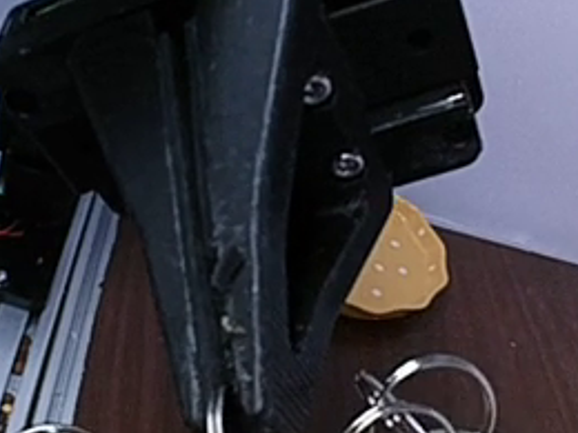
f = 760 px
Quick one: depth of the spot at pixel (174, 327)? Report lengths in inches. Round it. 4in
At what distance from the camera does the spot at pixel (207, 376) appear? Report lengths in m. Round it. 0.11m
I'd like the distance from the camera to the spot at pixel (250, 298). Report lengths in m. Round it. 0.11m
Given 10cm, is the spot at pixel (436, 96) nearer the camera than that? no
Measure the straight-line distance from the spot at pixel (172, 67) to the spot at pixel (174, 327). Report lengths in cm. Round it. 5cm
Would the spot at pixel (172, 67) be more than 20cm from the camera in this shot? no
